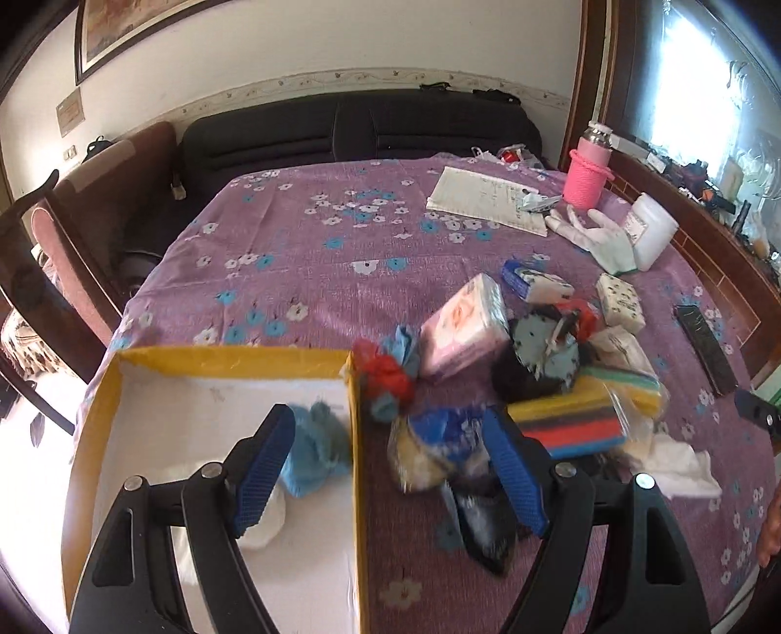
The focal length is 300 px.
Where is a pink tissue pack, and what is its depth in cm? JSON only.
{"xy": [467, 328], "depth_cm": 19.7}
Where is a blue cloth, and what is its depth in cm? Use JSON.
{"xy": [318, 454], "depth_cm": 15.9}
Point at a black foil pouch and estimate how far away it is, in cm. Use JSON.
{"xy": [478, 505], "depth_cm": 14.6}
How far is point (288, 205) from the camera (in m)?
0.439
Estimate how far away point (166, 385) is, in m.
0.207
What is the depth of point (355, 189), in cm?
47.1
